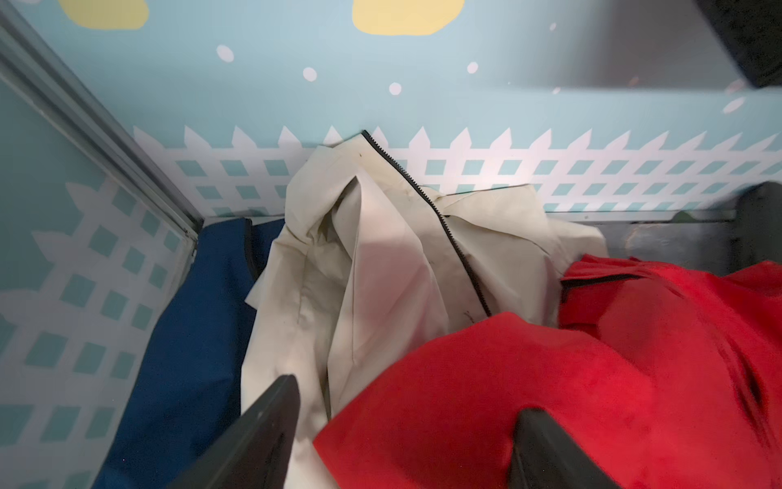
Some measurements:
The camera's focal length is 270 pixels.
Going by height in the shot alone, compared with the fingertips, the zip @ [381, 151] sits higher.
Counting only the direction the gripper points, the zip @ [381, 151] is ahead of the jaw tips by 29.4 cm.
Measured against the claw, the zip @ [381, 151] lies left.
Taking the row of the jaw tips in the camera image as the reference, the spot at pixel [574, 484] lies below it.
